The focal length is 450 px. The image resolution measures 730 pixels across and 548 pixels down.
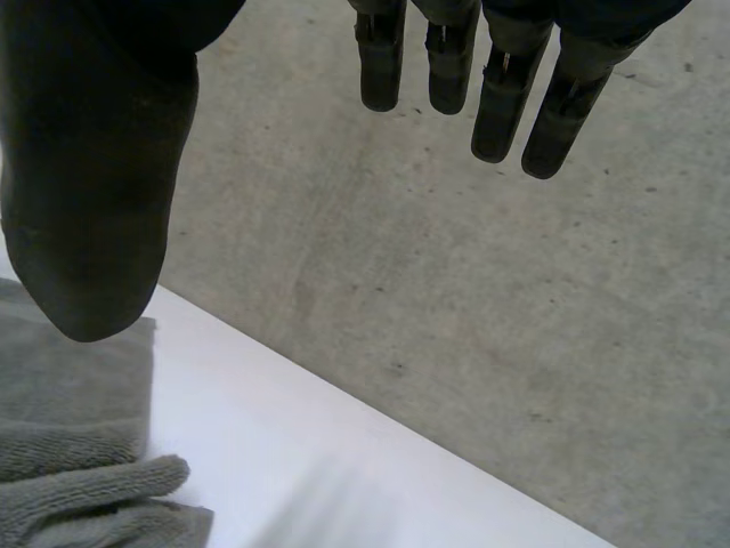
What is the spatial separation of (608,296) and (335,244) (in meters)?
0.39

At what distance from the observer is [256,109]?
0.71 metres

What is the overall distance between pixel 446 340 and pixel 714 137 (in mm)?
421

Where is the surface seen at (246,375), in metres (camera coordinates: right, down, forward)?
(-0.158, 0.145, 0.620)

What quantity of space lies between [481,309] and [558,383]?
0.14 metres

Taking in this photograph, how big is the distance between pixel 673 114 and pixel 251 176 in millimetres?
589

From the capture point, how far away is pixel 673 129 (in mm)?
557

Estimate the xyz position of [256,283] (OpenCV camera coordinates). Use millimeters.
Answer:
(-169, 22, 727)

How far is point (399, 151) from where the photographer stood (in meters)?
0.65

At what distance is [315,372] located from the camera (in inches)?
27.84

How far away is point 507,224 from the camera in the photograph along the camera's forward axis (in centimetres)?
61.9

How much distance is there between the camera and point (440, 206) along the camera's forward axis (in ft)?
2.10

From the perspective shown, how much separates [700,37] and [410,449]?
2.092 ft

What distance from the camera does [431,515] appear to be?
1.644 feet

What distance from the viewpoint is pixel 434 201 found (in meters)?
0.64

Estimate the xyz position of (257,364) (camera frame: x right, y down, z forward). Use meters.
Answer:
(-0.151, 0.138, 0.656)

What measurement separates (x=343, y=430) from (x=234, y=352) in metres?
0.20

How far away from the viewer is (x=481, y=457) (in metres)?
0.65
